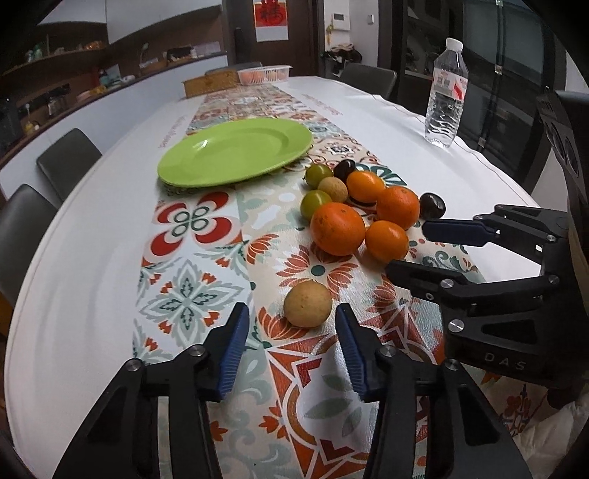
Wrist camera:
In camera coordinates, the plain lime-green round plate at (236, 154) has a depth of 28.2 centimeters.
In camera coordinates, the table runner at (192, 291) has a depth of 15.3 centimeters.
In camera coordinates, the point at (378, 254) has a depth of 15.0 centimeters.
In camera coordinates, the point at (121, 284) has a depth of 15.8 centimeters.
